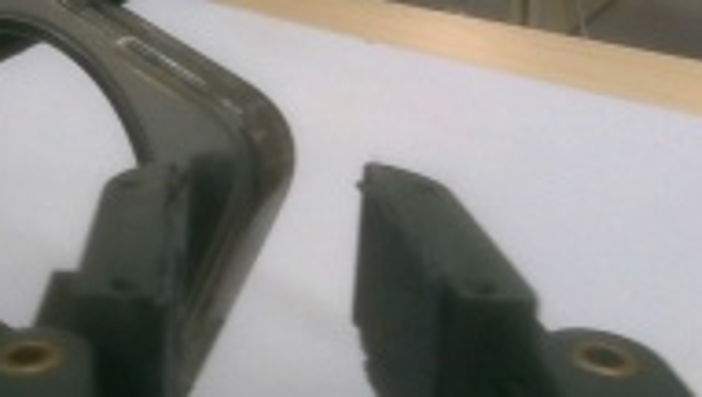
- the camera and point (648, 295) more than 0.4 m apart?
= No
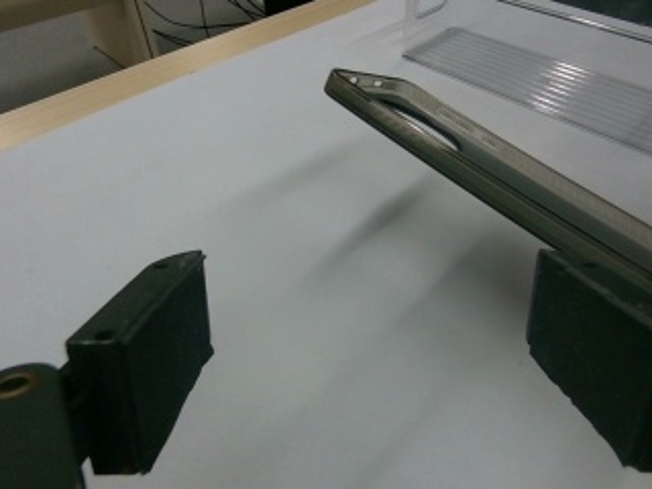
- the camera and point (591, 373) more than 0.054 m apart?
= Yes
